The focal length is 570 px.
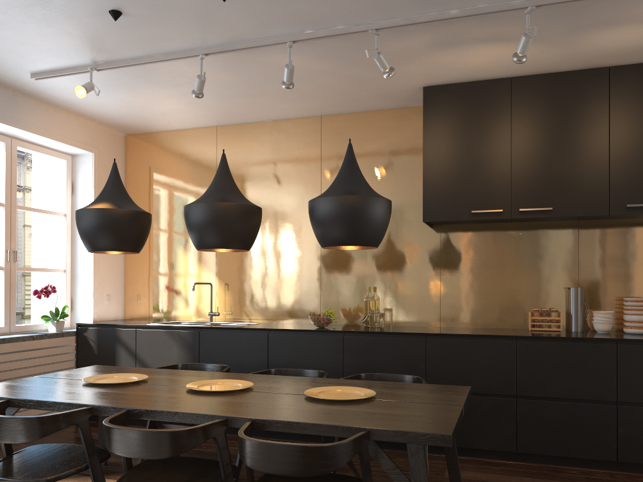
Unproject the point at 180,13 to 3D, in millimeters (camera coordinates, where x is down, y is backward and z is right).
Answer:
(-1302, -3362, -812)

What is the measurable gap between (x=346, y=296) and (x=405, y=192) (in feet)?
3.44

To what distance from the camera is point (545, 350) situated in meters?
3.84

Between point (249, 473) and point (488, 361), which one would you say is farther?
point (488, 361)

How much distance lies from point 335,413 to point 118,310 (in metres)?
3.95

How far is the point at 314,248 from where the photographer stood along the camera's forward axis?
5.18 metres

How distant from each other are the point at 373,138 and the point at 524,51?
193 centimetres

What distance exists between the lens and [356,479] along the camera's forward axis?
2307mm

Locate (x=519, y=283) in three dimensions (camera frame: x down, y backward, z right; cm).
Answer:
(35, -460, 161)

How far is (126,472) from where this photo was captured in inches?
95.1

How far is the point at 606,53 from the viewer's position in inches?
153

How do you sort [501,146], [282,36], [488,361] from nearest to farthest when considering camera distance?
[282,36] < [488,361] < [501,146]

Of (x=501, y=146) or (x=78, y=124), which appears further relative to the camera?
(x=78, y=124)

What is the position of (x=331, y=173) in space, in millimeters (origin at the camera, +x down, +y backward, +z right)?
(-611, -5190, 90)

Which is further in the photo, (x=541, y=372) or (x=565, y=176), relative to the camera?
(x=565, y=176)

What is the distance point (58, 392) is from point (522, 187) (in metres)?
3.34

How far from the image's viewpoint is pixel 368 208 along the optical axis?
8.62 ft

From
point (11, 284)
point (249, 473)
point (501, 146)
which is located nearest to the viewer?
point (249, 473)

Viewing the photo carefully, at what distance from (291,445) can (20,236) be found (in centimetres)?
5971

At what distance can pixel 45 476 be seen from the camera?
2387 millimetres

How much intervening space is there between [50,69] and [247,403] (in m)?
3.04

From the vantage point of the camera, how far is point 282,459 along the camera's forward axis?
75.8 inches

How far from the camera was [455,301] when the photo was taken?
4.75m
